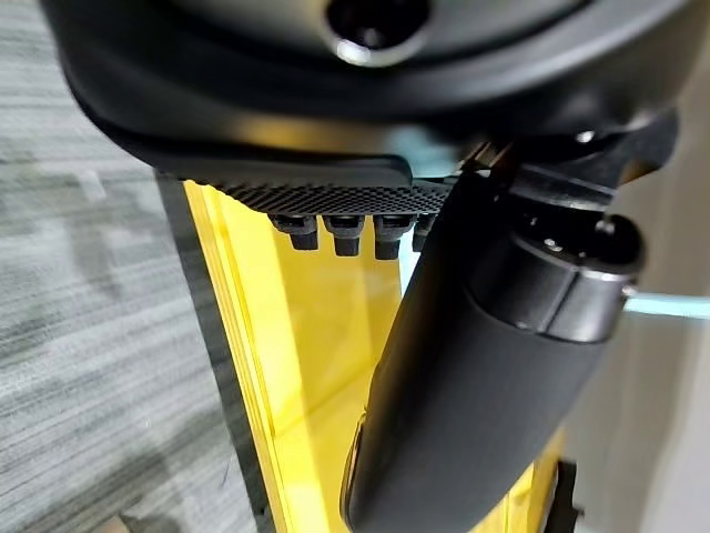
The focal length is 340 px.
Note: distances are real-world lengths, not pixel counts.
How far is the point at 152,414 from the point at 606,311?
2.565 feet

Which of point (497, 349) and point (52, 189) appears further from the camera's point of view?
point (52, 189)

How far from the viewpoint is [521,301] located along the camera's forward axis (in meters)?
0.062

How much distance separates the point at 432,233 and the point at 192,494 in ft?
2.963

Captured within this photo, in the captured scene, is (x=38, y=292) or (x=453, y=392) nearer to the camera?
(x=453, y=392)

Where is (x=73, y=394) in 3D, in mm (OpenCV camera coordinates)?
(-480, 187, 541)

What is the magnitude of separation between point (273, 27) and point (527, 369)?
71 millimetres

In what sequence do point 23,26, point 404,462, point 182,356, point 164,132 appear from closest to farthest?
point 164,132, point 404,462, point 23,26, point 182,356

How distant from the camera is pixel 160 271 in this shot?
624 millimetres

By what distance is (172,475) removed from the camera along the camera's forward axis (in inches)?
27.07

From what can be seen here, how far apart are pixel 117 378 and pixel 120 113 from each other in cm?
69.7

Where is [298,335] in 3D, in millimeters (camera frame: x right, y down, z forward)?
(-141, 110, 649)

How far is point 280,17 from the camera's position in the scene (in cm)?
4.2

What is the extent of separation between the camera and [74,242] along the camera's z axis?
52.1 centimetres

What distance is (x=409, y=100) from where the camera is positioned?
0.049 metres

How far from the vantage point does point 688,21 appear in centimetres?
3.6

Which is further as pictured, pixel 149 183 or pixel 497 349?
pixel 149 183

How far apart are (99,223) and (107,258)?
0.056 m

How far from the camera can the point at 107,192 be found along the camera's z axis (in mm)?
547

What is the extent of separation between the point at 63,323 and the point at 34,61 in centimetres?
37.7

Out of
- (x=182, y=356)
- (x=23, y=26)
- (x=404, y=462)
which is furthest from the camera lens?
(x=182, y=356)

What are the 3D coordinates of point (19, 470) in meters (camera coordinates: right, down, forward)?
(-0.529, 0.287, 0.492)

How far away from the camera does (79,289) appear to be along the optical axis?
532 millimetres
